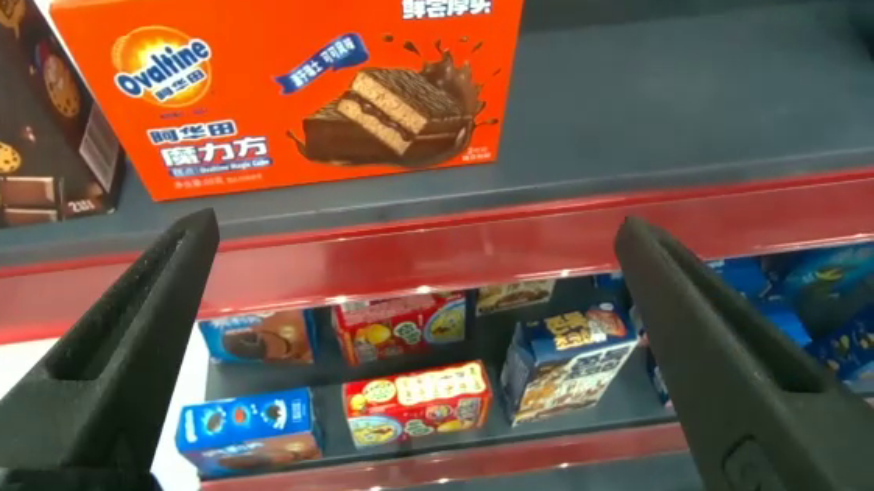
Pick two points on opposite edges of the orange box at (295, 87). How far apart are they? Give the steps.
True size ≈ 17.9 cm
Edge pixels: (91, 87), (507, 87)
Size in pixels = 507 - 91 = 416 px
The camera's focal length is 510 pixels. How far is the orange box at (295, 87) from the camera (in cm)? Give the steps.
Distance from the camera = focal length × true size / size in pixels = 510 × 17.9 / 416 = 21.9 cm
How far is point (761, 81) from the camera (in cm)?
28.9
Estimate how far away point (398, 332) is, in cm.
63.3
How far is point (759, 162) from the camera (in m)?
0.25
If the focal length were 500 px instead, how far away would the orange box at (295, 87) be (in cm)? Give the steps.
Distance from the camera = focal length × true size / size in pixels = 500 × 17.9 / 416 = 21.5 cm
